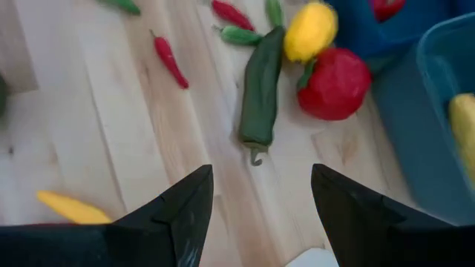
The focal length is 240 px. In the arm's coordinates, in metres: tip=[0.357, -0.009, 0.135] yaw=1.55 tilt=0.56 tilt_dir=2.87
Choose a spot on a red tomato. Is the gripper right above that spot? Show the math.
Red tomato: pixel (332, 96)
Spot straight below the gripper: (231, 178)
Gap right in the image ≈ 0.083 m
Gap up in the image ≈ 0.072 m
Image right, in the arm's axes = (cos(yaw), sin(yaw)) = (cos(1.55), sin(1.55)) = (0.021, 1.000)
Image up, in the arm's axes = (-sin(yaw), cos(yaw)) = (-1.000, 0.021)
Move = gap right * image right + gap up * image up = 0.083 * (0.021, 1.000) + 0.072 * (-1.000, 0.021) = (-0.070, 0.085) m
New position = tip + move = (0.357, -0.009) + (-0.070, 0.085) = (0.287, 0.076) m
Length of the move = sqrt((-0.070)^2 + 0.085^2) = 0.110 m
Lined up (within 0.02 m)? 0.110 >= 0.02, so no
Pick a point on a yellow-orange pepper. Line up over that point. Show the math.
Yellow-orange pepper: pixel (312, 30)
Spot straight below the gripper: (231, 178)
Gap right in the image ≈ 0.072 m
Gap up in the image ≈ 0.141 m
Image right, in the arm's axes = (cos(yaw), sin(yaw)) = (cos(1.55), sin(1.55)) = (0.021, 1.000)
Image up, in the arm's axes = (-sin(yaw), cos(yaw)) = (-1.000, 0.021)
Move = gap right * image right + gap up * image up = 0.072 * (0.021, 1.000) + 0.141 * (-1.000, 0.021) = (-0.139, 0.075) m
New position = tip + move = (0.357, -0.009) + (-0.139, 0.075) = (0.218, 0.066) m
Length of the move = sqrt((-0.139)^2 + 0.075^2) = 0.158 m
Lined up before moving (within 0.02 m)? 0.158 >= 0.02, so no
